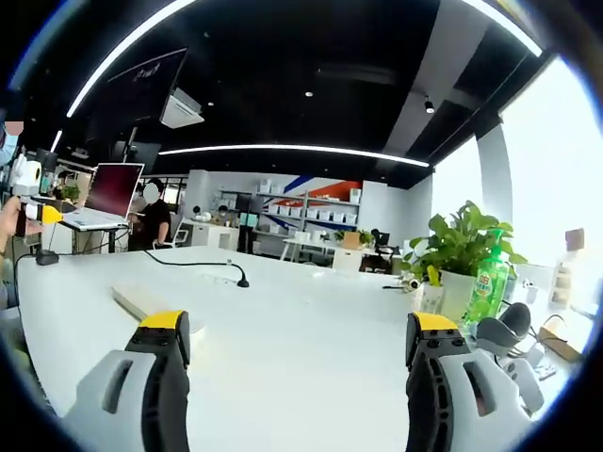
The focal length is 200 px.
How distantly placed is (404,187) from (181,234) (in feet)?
18.435

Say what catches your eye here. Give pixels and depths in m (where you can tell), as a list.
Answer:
- plant [461,250]: 0.438 m
- pale case [141,306]
- bottle [490,283]
- seated person [154,226]: 1.728 m
- laptop [109,198]
- cable [200,265]

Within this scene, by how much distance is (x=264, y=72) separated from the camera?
2067 mm

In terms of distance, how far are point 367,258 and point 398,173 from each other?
2891 mm

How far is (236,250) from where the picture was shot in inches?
171.88

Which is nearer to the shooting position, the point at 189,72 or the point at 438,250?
the point at 438,250

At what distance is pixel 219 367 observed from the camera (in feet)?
0.643

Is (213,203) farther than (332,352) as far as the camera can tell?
Yes

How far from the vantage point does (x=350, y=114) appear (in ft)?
9.410

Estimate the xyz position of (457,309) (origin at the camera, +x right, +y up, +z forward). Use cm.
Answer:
(43.9, -23.3, 38.3)

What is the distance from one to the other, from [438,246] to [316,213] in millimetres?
4664

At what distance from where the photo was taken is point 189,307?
34.6 cm

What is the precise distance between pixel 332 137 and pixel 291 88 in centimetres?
159.9

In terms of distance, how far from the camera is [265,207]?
5477 mm

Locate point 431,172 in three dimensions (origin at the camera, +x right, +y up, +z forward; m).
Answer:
(2.971, 1.188, 3.650)

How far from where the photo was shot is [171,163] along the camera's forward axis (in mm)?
5177

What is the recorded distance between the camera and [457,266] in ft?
1.476

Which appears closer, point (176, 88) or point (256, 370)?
point (256, 370)
